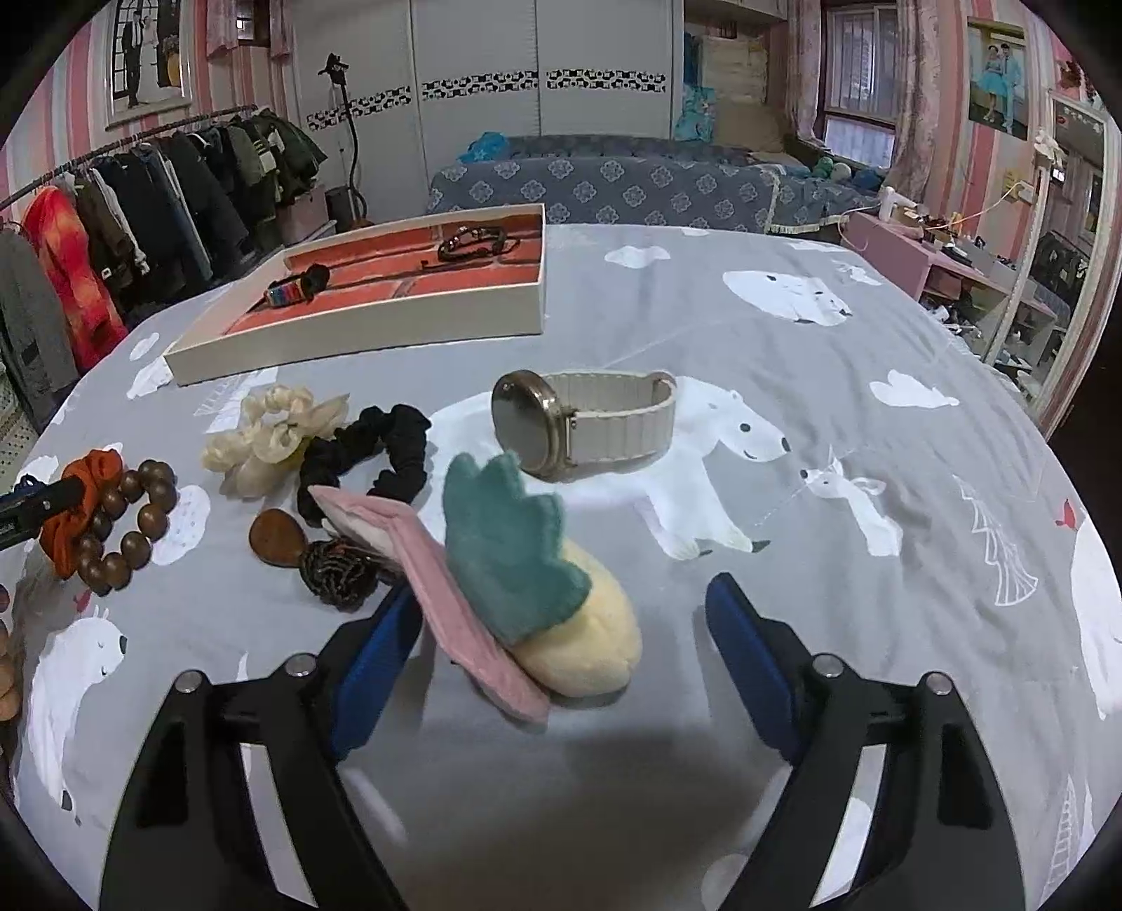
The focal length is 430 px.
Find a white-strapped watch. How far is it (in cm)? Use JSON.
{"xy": [583, 421], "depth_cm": 16.2}
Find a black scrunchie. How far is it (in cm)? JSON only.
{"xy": [372, 449], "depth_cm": 19.4}
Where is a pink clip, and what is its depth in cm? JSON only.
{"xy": [456, 603], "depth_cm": 9.4}
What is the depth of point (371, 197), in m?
2.821
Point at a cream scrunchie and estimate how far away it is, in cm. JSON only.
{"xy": [274, 435], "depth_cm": 15.6}
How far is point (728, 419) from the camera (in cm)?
19.4
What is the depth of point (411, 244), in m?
0.426
